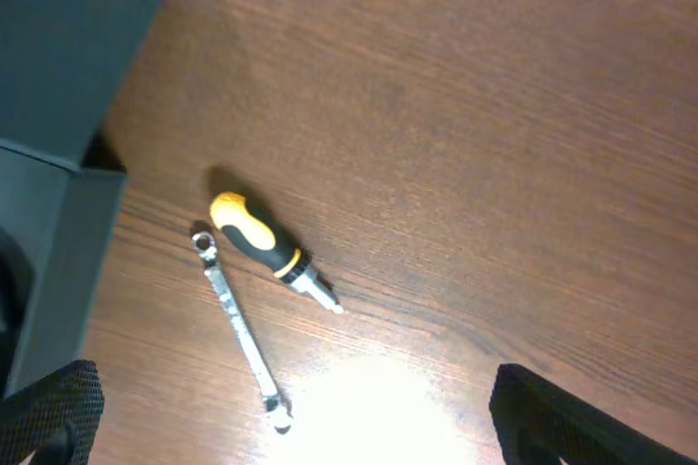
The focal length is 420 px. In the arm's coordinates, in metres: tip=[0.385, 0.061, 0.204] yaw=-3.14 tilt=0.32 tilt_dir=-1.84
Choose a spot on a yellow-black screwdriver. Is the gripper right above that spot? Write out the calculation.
Yellow-black screwdriver: pixel (250, 227)
Going straight down, the gripper lands at: (272, 251)
Gap right in the image ≈ -0.015 m
Gap up in the image ≈ 0.016 m
Image right, in the arm's axes = (cos(yaw), sin(yaw)) = (cos(-3.14), sin(-3.14)) = (-1.000, -0.002)
Image up, in the arm's axes = (-sin(yaw), cos(yaw)) = (0.002, -1.000)
Move = gap right × image right + gap up × image up = -0.015 × (-1.000, -0.002) + 0.016 × (0.002, -1.000) = (0.015, -0.016) m
Goal = tip + move = (0.385, 0.061) + (0.015, -0.016) = (0.400, 0.045) m
Distance to move = √(0.015² + (-0.016)²) = 0.022 m
Lined up (within 0.02 m)? 0.022 ≥ 0.02, so no
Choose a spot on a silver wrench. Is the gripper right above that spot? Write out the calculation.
Silver wrench: pixel (203, 240)
Going straight down, the gripper lands at: (272, 251)
Gap right in the image ≈ -0.049 m
Gap up in the image ≈ 0.004 m
Image right, in the arm's axes = (cos(yaw), sin(yaw)) = (cos(-3.14), sin(-3.14)) = (-1.000, -0.002)
Image up, in the arm's axes = (-sin(yaw), cos(yaw)) = (0.002, -1.000)
Move = gap right × image right + gap up × image up = -0.049 × (-1.000, -0.002) + 0.004 × (0.002, -1.000) = (0.049, -0.004) m
Goal = tip + move = (0.385, 0.061) + (0.049, -0.004) = (0.434, 0.057) m
Distance to move = √(0.049² + (-0.004)²) = 0.049 m
Lined up (within 0.02 m)? 0.049 ≥ 0.02, so no
